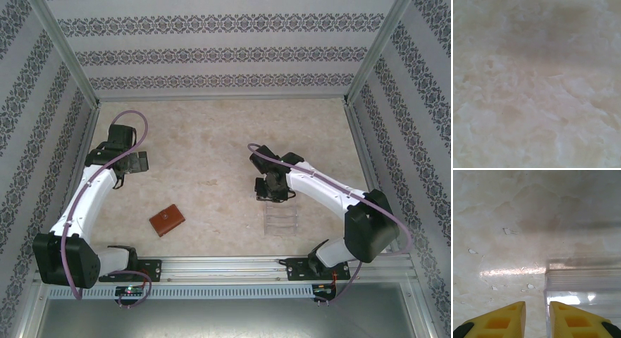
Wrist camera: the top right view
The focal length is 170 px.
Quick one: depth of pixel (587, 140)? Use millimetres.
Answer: 243
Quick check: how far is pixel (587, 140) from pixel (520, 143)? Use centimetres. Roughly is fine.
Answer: 10
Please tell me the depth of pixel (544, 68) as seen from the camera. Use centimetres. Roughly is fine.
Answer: 27
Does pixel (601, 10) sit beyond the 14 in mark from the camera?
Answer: no
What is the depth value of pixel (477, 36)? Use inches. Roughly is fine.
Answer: 11
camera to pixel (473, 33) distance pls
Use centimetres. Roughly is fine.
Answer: 29
